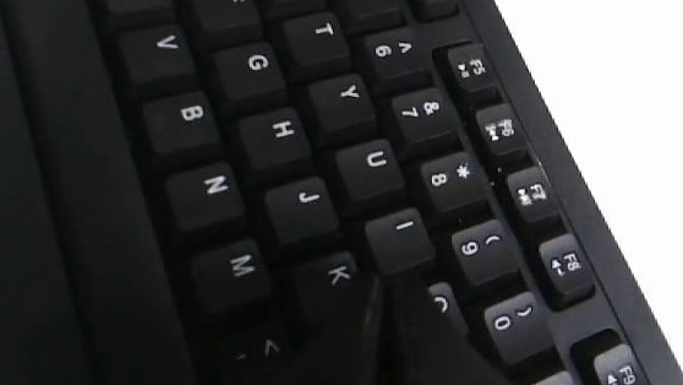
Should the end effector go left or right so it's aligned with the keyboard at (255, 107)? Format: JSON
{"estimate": "left"}
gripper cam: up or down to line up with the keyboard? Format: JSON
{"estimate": "up"}
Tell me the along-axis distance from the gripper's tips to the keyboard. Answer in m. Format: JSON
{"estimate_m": 0.044}
